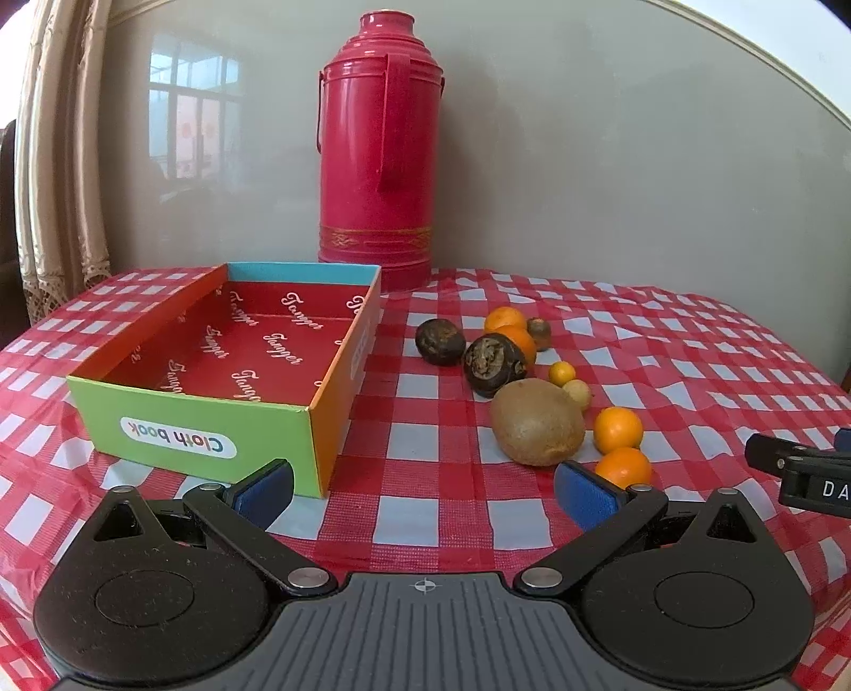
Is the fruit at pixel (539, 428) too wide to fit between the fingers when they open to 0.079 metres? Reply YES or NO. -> NO.
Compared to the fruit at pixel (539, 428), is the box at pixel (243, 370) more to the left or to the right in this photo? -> Left.
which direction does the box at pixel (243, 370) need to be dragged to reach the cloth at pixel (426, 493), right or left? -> Right.
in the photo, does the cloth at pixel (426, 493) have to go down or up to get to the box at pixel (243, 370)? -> Up.
